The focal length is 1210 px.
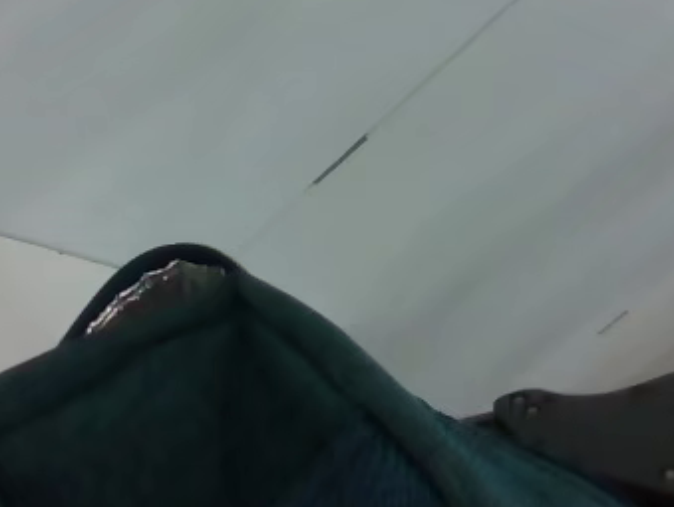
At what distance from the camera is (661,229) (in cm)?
115.8

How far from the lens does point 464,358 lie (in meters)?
1.13

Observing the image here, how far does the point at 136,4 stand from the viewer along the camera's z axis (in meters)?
0.50

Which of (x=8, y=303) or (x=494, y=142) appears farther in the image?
(x=494, y=142)

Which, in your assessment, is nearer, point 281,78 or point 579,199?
point 281,78

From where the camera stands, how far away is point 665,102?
916 millimetres

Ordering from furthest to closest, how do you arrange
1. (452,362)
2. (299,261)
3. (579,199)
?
1. (452,362)
2. (579,199)
3. (299,261)

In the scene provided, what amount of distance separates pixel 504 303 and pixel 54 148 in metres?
0.60

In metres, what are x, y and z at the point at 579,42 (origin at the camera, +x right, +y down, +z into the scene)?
(0.150, -0.131, 0.758)

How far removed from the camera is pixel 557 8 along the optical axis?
0.71 meters

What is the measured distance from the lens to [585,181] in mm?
955

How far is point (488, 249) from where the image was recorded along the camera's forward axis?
0.95 metres

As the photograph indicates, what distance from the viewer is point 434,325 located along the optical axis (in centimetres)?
101.5

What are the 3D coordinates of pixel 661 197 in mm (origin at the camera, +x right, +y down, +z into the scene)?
(286, -50, 1089)

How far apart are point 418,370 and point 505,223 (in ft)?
0.69

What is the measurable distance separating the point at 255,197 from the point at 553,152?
27.7 cm

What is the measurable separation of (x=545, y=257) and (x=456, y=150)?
290 millimetres

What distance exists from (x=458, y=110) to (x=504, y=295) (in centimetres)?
35.1

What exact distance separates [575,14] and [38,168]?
34.4 cm

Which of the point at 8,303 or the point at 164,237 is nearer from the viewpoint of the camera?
the point at 8,303

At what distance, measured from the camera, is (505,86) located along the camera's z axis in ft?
2.45

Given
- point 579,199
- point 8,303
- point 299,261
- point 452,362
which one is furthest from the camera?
point 452,362

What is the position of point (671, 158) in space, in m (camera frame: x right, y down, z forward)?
(0.277, -0.080, 1.020)
